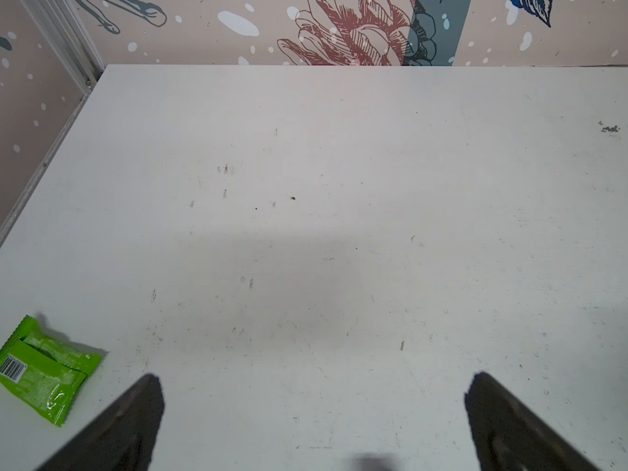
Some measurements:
Relative to where the hand is now, is the white barcode label at 14,366 left or right? Reply in plain English.
=> From what I can see, left.
how much further forward from the gripper tips to the green packet at 42,370
Round it. Reply in plain English.
=> Close to 12 centimetres.
Work out how far left or right the green packet at 42,370 is from the claw. Round it. Reply in plain English.
=> That's 23 centimetres to the left.
